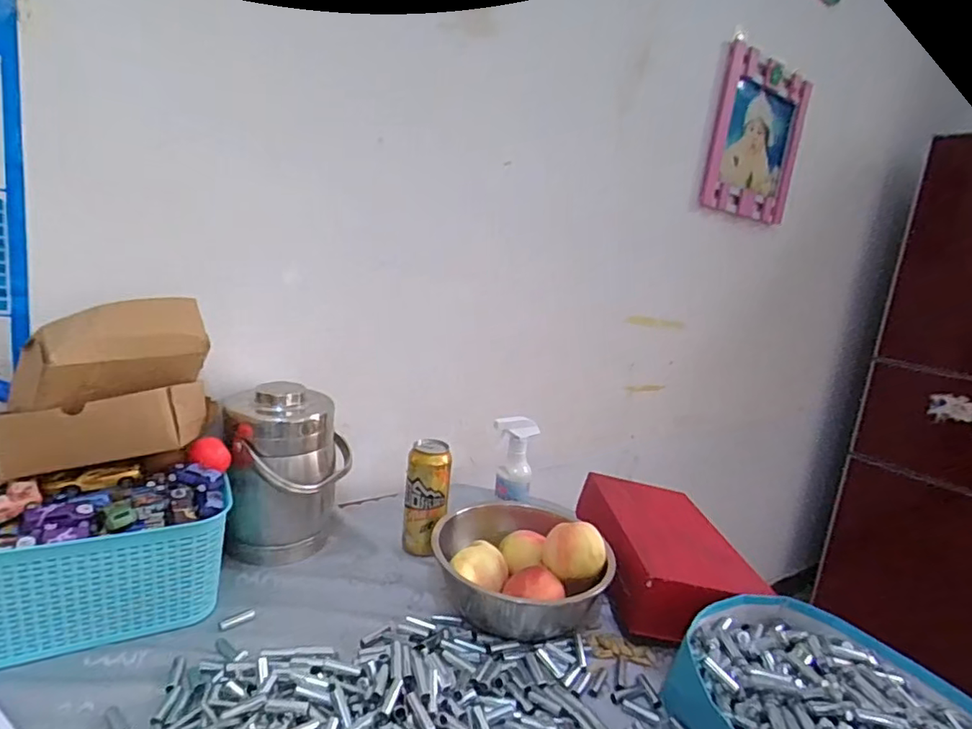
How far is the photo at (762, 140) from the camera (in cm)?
135.5
